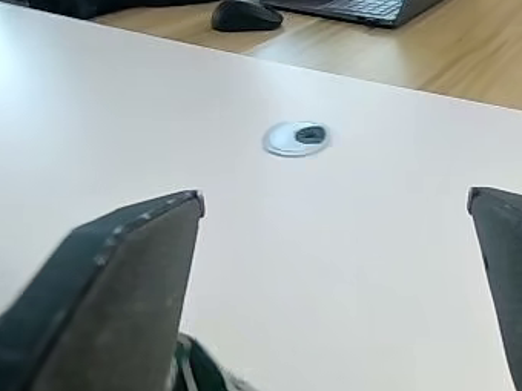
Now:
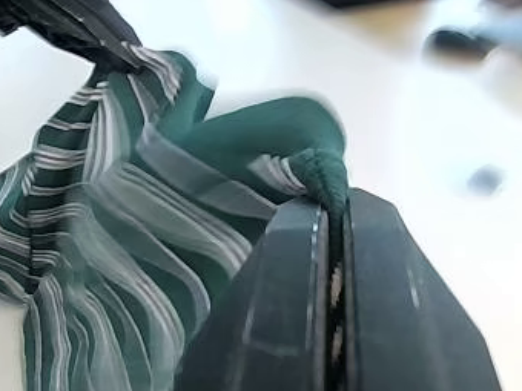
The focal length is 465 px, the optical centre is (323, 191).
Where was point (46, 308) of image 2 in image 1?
out of view
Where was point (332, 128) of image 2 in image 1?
moved
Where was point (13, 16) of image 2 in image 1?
out of view
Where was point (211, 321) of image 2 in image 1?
on the gripper
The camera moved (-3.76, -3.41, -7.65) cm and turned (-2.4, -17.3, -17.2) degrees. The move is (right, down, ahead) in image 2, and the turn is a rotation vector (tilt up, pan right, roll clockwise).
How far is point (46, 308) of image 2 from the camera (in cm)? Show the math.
Match in image 1: out of view, so can't triangulate
Depth ≈ 26.7 cm
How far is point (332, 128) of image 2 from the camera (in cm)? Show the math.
Match in image 1: it moved, so can't triangulate
Depth ≈ 10.7 cm
